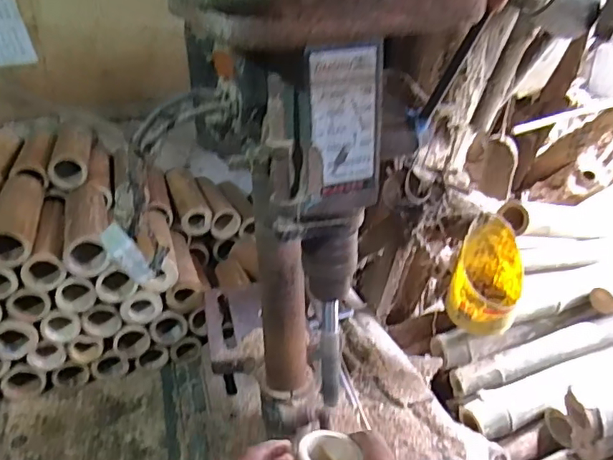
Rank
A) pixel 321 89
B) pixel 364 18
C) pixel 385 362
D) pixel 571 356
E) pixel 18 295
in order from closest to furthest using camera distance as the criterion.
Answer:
pixel 364 18 < pixel 321 89 < pixel 18 295 < pixel 385 362 < pixel 571 356

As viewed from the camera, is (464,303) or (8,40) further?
(8,40)

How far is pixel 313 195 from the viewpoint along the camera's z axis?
0.33m

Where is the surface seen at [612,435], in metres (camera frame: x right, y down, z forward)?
(0.415, 0.279, 0.723)

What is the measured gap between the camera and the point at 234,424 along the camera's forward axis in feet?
2.13

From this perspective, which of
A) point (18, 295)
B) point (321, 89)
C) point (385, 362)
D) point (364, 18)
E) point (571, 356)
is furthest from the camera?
point (571, 356)

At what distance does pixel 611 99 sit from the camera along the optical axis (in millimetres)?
1796

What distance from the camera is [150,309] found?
2.438 feet

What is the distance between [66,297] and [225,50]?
1.563 ft

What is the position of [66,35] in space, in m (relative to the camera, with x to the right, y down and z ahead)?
(-0.387, -0.314, 0.843)

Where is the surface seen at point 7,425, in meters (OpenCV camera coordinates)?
(-0.404, 0.264, 0.702)

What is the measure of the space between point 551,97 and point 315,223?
1.20m

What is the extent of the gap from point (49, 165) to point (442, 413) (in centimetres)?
67.2

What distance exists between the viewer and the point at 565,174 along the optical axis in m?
1.33

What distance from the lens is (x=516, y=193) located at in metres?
1.46

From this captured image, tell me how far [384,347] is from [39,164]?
593 millimetres

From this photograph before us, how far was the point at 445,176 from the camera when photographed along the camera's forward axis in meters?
0.72

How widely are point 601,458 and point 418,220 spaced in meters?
0.41

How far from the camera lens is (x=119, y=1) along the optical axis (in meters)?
0.83

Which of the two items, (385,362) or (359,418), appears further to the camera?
(385,362)

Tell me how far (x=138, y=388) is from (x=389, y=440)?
36.7 cm

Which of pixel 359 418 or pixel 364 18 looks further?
pixel 359 418

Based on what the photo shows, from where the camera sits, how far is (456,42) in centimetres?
77.3
